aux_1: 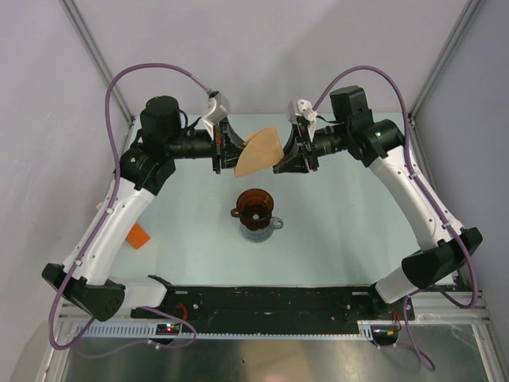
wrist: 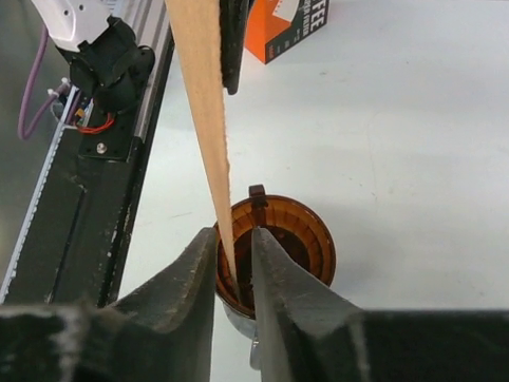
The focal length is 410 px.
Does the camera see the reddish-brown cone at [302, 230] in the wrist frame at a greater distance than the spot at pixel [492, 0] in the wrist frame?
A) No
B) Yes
A
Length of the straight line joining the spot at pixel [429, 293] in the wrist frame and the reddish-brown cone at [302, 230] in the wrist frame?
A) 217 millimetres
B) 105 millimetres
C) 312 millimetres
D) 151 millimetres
A
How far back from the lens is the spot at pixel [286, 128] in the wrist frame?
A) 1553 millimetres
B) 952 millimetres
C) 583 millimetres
C
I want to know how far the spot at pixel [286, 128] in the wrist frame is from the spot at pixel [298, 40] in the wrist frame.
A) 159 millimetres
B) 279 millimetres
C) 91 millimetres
A
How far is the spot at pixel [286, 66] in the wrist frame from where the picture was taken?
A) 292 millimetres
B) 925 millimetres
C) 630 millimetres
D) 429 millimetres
C
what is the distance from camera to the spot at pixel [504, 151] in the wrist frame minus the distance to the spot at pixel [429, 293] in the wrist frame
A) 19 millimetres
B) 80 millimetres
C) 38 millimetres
B
